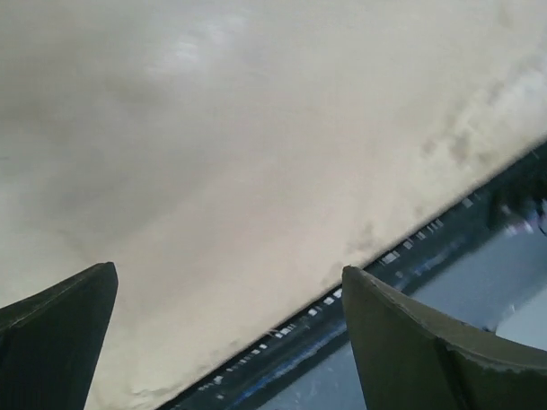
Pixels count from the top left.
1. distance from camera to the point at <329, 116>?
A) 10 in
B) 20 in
A)
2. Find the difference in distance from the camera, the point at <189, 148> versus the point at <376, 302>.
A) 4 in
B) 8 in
A)
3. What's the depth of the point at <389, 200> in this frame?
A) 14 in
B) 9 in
A)
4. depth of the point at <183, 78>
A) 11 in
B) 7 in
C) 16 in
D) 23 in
B)
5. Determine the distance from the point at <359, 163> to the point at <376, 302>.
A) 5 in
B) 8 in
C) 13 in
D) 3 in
B)
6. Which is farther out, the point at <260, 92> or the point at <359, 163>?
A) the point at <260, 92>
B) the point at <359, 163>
B)
